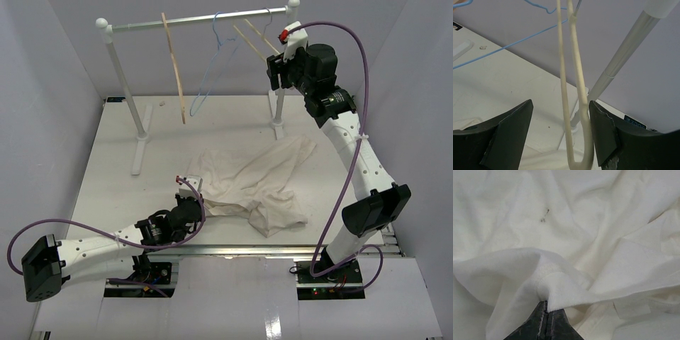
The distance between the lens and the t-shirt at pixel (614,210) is 28.2 centimeters.
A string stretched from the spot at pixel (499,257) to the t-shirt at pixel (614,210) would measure 15.1 centimeters.
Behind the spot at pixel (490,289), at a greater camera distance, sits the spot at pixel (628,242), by 4.1 centimeters.
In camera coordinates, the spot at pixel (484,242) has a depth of 24.9 centimeters.
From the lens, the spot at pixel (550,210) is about 24.9 centimeters away.
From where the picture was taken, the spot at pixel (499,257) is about 18.7 centimeters away.
